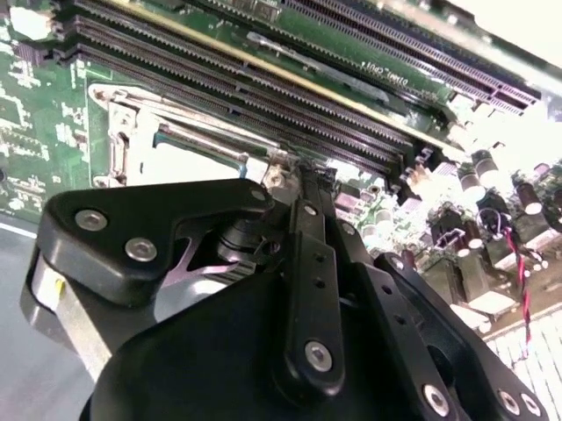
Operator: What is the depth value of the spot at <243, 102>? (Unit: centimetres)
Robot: Looks like 13.6 cm.
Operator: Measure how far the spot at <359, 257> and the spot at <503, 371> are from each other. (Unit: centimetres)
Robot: It comes to 4.7 cm.
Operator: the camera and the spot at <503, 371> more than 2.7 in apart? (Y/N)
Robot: Y
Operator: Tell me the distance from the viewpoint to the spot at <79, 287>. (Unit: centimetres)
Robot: About 7.0 cm from the camera.
